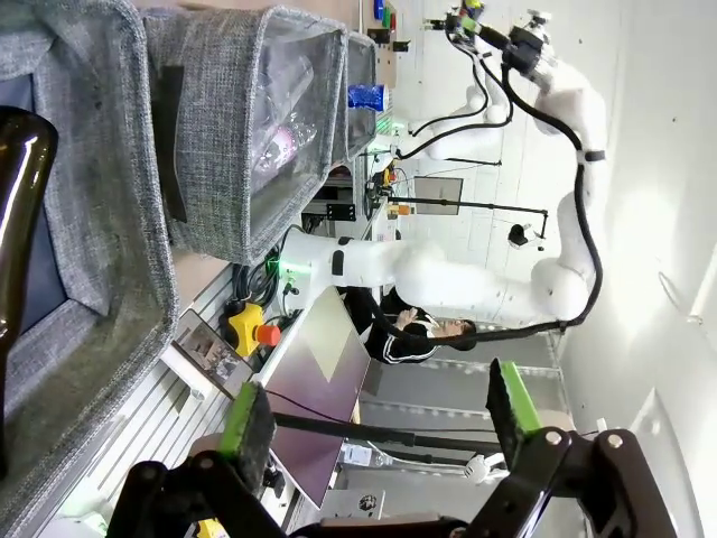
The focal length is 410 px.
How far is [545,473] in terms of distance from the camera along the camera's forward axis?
7.8cm

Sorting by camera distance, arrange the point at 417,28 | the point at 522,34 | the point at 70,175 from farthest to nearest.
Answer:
1. the point at 417,28
2. the point at 522,34
3. the point at 70,175

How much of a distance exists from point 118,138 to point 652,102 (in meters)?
3.244

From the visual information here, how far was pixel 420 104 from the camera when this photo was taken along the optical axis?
323.2 cm

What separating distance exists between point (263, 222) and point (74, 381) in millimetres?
259

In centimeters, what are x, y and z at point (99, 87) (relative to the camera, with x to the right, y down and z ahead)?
(-16.8, -12.1, 20.5)

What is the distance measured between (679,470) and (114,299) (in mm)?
2616

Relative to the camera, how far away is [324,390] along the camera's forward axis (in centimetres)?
103.2

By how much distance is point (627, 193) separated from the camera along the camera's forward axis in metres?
2.665

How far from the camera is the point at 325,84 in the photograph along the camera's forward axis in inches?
19.92

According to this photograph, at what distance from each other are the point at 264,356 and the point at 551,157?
10.414 ft

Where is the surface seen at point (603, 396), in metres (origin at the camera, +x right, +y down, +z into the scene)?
(1.970, 0.975, 2.773)

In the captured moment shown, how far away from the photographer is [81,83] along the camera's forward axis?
0.201 metres

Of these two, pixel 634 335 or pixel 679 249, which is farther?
pixel 634 335

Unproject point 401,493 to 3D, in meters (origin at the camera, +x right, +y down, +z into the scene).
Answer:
(0.270, 1.396, 2.337)

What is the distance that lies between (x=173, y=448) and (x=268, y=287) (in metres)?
0.406

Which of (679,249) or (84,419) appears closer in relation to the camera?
(84,419)

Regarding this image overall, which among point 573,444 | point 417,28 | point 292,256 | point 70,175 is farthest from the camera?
point 417,28

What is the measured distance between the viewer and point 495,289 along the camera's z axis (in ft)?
2.750

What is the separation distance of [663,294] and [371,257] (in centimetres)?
226.9

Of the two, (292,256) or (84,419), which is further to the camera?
(292,256)

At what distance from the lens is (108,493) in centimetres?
41.1

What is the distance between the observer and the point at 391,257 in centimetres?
91.7
